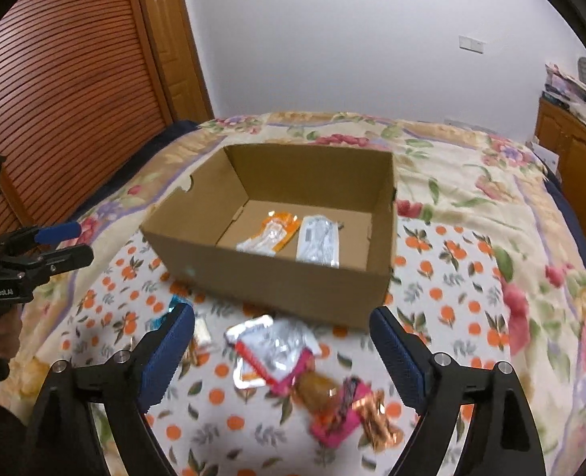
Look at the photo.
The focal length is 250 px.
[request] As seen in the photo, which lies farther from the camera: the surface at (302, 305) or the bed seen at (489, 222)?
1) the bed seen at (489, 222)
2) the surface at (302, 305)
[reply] 1
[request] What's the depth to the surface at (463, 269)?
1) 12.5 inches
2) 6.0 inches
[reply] 1
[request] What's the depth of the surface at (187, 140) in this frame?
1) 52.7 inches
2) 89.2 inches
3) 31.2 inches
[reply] 3
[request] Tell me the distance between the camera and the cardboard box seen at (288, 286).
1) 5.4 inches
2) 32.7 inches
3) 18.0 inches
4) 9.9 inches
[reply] 4
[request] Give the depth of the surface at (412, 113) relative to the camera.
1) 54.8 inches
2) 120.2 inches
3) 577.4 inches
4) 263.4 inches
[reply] 1
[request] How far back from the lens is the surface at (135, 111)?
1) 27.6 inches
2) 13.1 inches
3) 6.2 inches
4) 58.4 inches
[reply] 1
